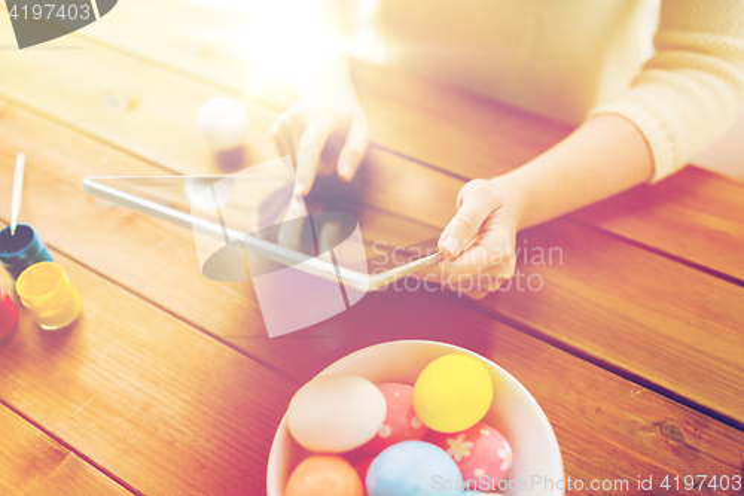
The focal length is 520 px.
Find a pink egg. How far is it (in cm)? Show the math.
Position in the image: (476, 452)
Opposite edges: (430, 434), (511, 465)
Span in pixels = √((511 - 430)² + (465 - 434)²) = 87 px
True span ≈ 4.7 cm
Depth = focal length × true span / span in pixels = 520 × 4.7 / 87 = 28.1 cm
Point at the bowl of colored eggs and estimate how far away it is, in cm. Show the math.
Position in the image: (415, 428)
Opposite edges: (279, 428), (552, 431)
Span in pixels = √((552 - 279)² + (431 - 428)²) = 273 px
True span ≈ 15.0 cm
Depth = focal length × true span / span in pixels = 520 × 15.0 / 273 = 28.6 cm
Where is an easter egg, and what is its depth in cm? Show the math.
Position in the image: (335, 413)
Opposite edges: (287, 423), (384, 402)
Span in pixels = √((384 - 287)² + (423 - 402)²) = 99 px
True span ≈ 5.3 cm
Depth = focal length × true span / span in pixels = 520 × 5.3 / 99 = 27.8 cm
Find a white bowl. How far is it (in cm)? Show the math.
Position in the image: (502, 416)
Opposite edges: (284, 416), (552, 431)
Span in pixels = √((552 - 284)² + (431 - 416)²) = 268 px
True span ≈ 14.6 cm
Depth = focal length × true span / span in pixels = 520 × 14.6 / 268 = 28.3 cm
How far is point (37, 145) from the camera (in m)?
0.482
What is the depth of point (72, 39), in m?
0.589
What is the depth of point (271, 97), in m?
0.522
